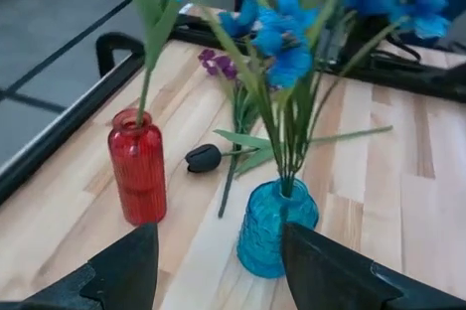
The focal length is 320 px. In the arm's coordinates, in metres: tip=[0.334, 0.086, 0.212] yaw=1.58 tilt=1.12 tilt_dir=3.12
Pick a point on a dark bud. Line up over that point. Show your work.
Dark bud: at (203, 157)
Going straight down, the gripper lands: below the picture
Gap right in the picture ≈ 0.015 m
Gap up in the picture ≈ 0.243 m
Picture right, in the arm's axes = (cos(yaw), sin(yaw)) = (cos(1.58), sin(1.58)) = (-0.009, 1.000)
Picture up, in the arm's axes = (-sin(yaw), cos(yaw)) = (-1.000, -0.009)
Move = gap right · picture right + gap up · picture up = 0.015 · (-0.009, 1.000) + 0.243 · (-1.000, -0.009) = (-0.243, 0.013) m
Goal = tip + move = (0.334, 0.086) + (-0.243, 0.013) = (0.091, 0.099) m
Length of the move = √((-0.243)² + 0.013²) = 0.243 m
Lined up already (within 0.02 m)? 0.243 ≥ 0.02, so no
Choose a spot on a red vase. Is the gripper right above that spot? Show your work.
Red vase: at (137, 166)
Going straight down, the gripper lands: below the picture
Gap right in the picture ≈ -0.053 m
Gap up in the picture ≈ 0.156 m
Picture right, in the arm's axes = (cos(yaw), sin(yaw)) = (cos(1.58), sin(1.58)) = (-0.009, 1.000)
Picture up, in the arm's axes = (-sin(yaw), cos(yaw)) = (-1.000, -0.009)
Move = gap right · picture right + gap up · picture up = -0.053 · (-0.009, 1.000) + 0.156 · (-1.000, -0.009) = (-0.156, -0.054) m
Goal = tip + move = (0.334, 0.086) + (-0.156, -0.054) = (0.178, 0.032) m
Length of the move = √((-0.156)² + (-0.054)²) = 0.165 m
Lined up (within 0.02 m)? 0.165 ≥ 0.02, so no
